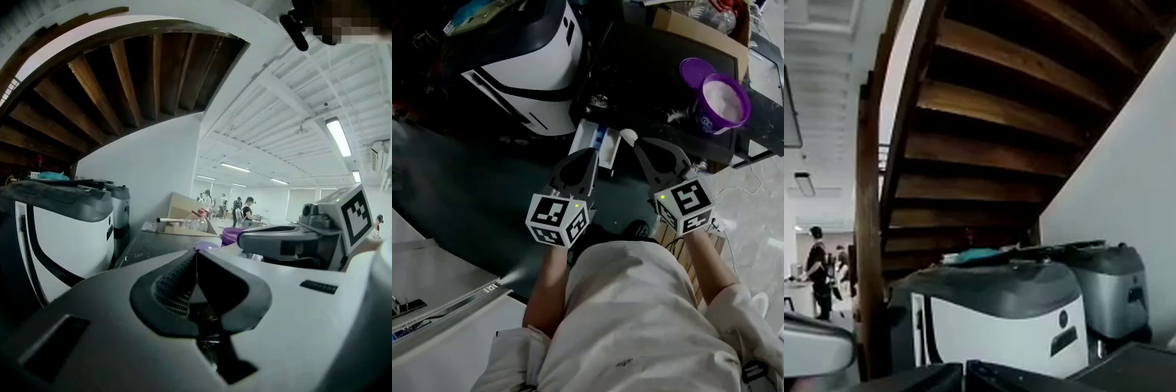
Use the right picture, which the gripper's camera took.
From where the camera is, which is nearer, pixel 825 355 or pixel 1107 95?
pixel 825 355

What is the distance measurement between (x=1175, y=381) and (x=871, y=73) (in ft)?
6.739

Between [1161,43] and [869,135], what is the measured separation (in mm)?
1854

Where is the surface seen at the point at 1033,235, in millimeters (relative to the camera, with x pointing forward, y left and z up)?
(2144, -457, -332)

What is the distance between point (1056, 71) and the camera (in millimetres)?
1259

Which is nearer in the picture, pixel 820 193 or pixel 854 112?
pixel 854 112

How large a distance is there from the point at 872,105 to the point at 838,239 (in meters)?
3.384

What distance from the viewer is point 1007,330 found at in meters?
0.561

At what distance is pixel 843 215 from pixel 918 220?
11.134ft

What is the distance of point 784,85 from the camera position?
135.6 cm

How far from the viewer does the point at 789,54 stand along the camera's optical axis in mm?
1488

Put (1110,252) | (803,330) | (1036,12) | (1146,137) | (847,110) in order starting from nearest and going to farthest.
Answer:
(803,330) < (1036,12) < (1110,252) < (1146,137) < (847,110)

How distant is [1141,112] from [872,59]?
64.88 inches

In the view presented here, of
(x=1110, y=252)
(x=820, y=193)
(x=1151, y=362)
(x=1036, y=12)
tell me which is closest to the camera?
(x=1151, y=362)

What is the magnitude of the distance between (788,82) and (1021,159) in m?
1.585

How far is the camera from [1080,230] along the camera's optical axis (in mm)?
1732

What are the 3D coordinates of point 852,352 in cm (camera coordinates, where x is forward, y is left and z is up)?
(12.4, 7.7, -9.2)

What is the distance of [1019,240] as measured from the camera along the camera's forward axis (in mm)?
2215

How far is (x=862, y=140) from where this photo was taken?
62.34 inches

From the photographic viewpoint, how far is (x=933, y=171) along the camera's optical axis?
151.6 centimetres

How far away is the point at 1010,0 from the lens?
0.919m

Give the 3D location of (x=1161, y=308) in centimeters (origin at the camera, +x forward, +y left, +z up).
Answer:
(120.6, -105.1, -60.2)

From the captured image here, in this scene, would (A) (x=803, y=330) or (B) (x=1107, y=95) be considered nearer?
(A) (x=803, y=330)
